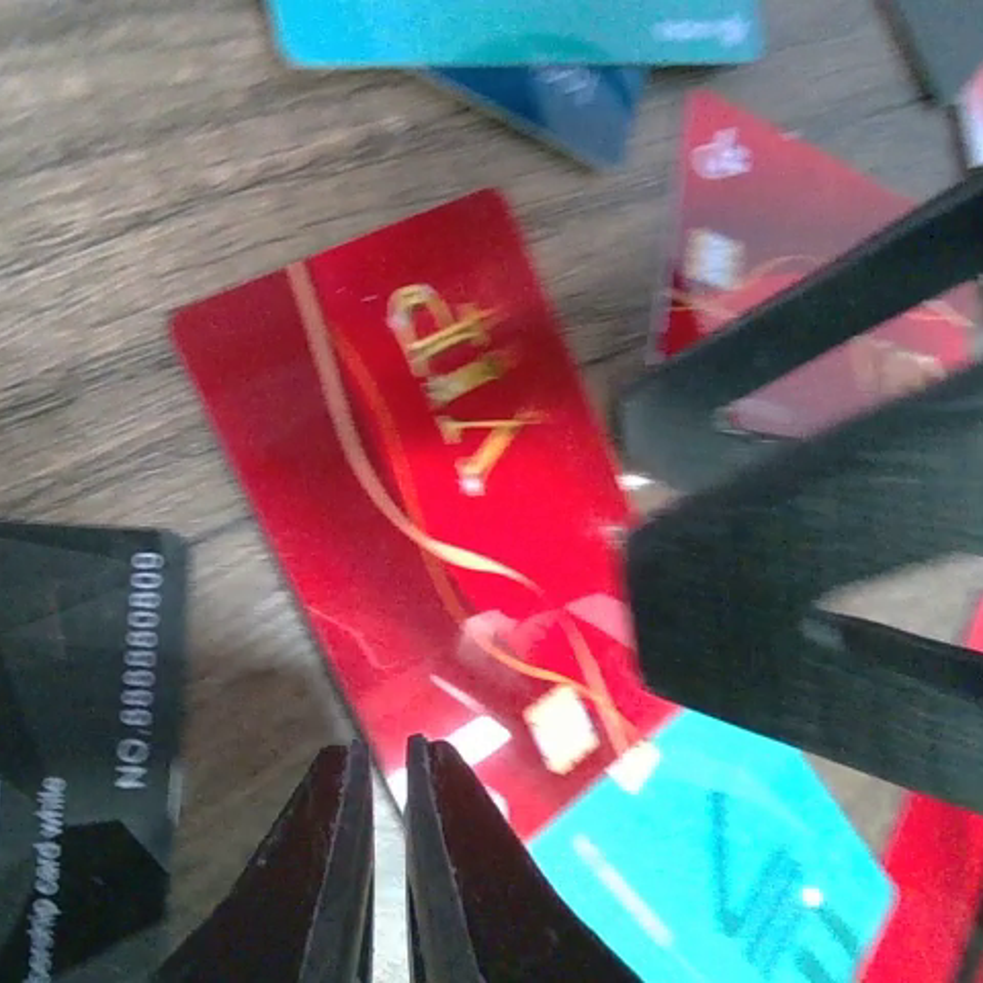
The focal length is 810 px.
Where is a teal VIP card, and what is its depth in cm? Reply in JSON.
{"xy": [332, 31], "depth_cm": 10.1}
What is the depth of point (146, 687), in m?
0.093
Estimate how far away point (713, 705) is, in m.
0.065
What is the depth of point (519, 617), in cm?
11.5
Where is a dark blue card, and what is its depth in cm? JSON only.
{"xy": [578, 107], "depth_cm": 11.9}
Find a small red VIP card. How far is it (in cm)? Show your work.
Location: (388, 383)
Endpoints: (331, 251), (570, 799)
Span in pixels = sqrt((570 - 331)**2 + (799 - 251)**2) = 598 px
Actual span ~ 8.5 cm
Distance = focal length * actual span / span in pixels = 810 * 8.5 / 598 = 11.5 cm
